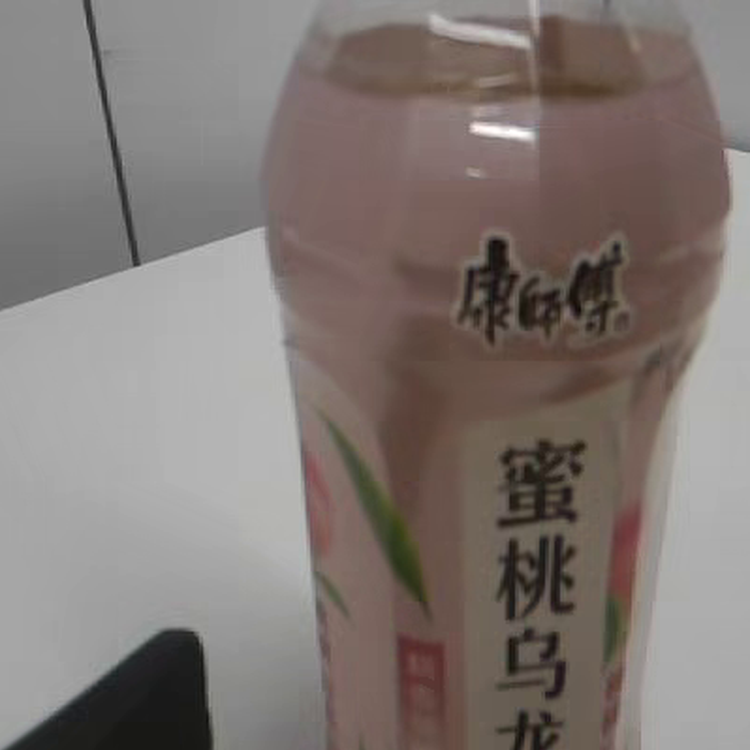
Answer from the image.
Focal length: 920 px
fingertips to the bottle along approach axis (mm):
9
the bottle up/down offset (gripper frame) (mm):
up: 30
end effector lateral offset to the bottle (mm):
right: 4
